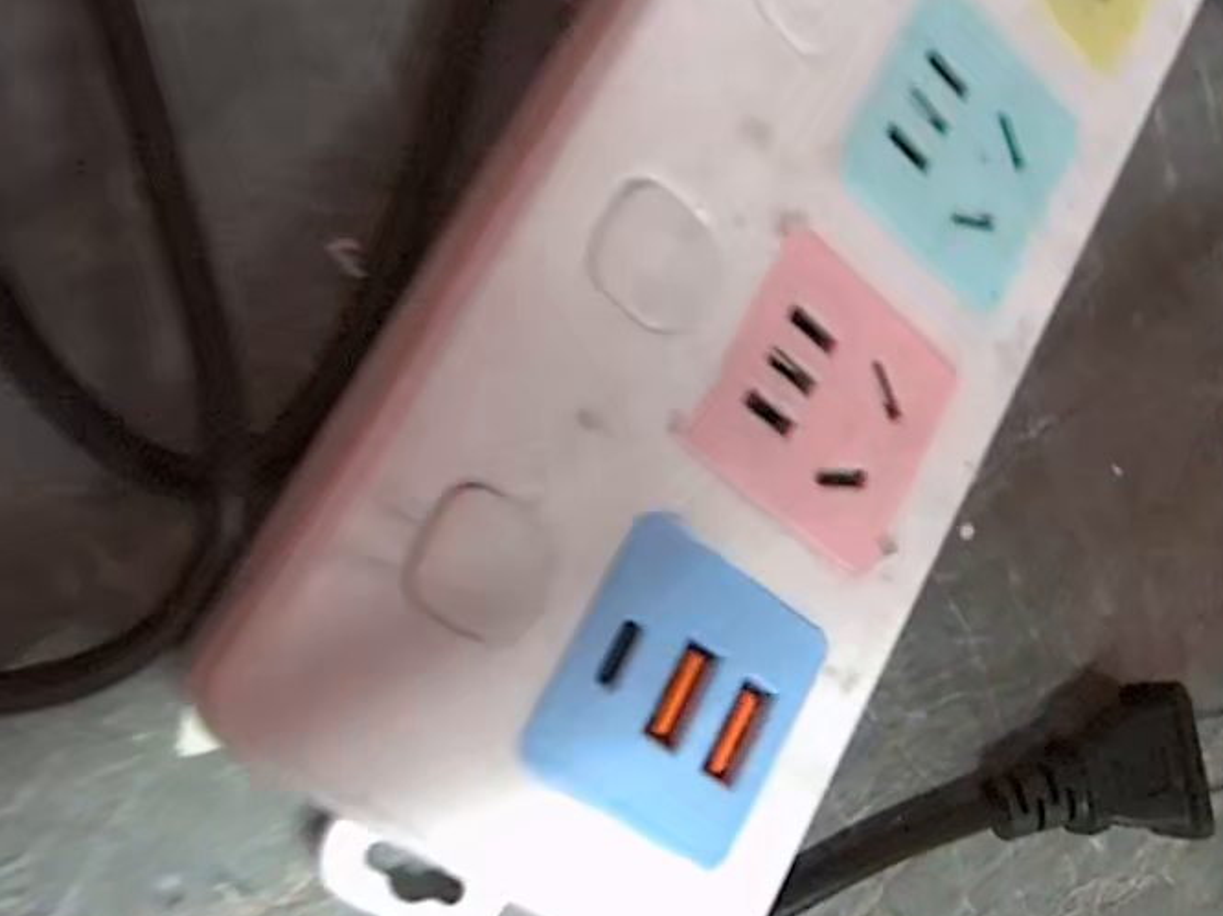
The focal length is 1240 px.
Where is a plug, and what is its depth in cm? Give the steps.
Position in the image: (1117, 775)
Opposite edges: (1019, 760), (1203, 760)
Span in pixels = 1203 - 1019 = 184 px
Physical span ≈ 3.5 cm
Distance from the camera = focal length * physical span / span in pixels = 1240 * 3.5 / 184 = 23.6 cm
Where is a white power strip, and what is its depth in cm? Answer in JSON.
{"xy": [565, 606], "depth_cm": 15.1}
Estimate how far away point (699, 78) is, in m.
0.156
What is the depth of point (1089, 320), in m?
0.234
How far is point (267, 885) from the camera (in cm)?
16.4
